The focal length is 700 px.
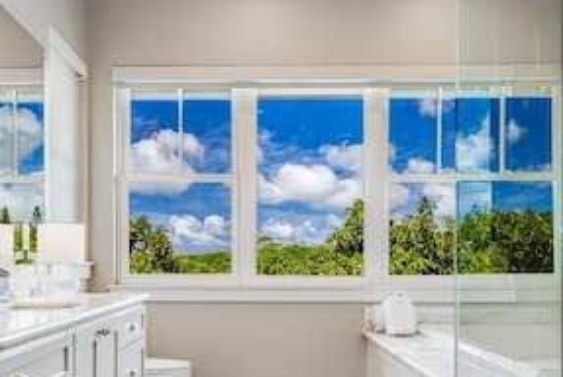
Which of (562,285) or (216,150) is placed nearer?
(562,285)

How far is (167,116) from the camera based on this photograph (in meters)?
4.59

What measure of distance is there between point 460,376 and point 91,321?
1229 mm

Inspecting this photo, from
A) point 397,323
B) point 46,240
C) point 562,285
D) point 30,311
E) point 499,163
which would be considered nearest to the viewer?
point 562,285

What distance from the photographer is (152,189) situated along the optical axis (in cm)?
453

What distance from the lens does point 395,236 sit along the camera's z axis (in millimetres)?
4593

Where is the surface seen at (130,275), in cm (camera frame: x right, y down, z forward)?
(-98, 56, 442)

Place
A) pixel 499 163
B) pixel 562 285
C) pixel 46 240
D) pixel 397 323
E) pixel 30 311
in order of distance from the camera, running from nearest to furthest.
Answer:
pixel 562 285
pixel 499 163
pixel 30 311
pixel 46 240
pixel 397 323

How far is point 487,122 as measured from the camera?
174 cm

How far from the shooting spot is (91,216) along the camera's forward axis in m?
4.36

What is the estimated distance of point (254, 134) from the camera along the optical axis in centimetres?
458

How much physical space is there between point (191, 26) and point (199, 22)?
0.05 meters

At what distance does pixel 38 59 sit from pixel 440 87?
99.9 inches

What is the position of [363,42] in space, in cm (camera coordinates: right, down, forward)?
(50, -90, 458)

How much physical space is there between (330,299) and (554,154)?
3091 millimetres

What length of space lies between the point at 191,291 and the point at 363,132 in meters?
1.51

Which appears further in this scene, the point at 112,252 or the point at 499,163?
the point at 112,252

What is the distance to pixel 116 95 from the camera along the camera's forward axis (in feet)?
14.8

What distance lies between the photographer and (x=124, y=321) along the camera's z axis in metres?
2.97

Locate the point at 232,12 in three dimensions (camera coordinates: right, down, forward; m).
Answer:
(-0.32, -1.09, 4.54)

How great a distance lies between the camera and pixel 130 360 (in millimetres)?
3072

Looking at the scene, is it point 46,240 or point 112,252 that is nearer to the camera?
point 46,240

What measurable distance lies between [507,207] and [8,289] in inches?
87.7
